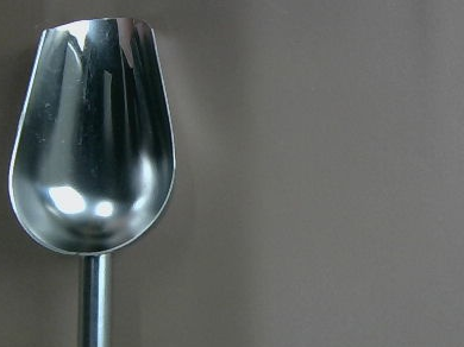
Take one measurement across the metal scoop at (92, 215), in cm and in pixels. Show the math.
True span ≈ 7.9 cm
Edges: (11, 198), (147, 227)
Apparent span = sqrt((147 - 11)^2 + (227 - 198)^2) = 139 px
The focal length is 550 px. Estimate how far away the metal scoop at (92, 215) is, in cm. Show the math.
Depth = focal length * true span / apparent span = 550 * 7.9 / 139 = 31.3 cm
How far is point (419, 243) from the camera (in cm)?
35.4
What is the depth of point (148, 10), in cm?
35.8
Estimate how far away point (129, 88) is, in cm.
34.2
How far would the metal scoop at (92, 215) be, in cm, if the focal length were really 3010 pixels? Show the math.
Depth = focal length * true span / apparent span = 3010 * 7.9 / 139 = 171.1 cm
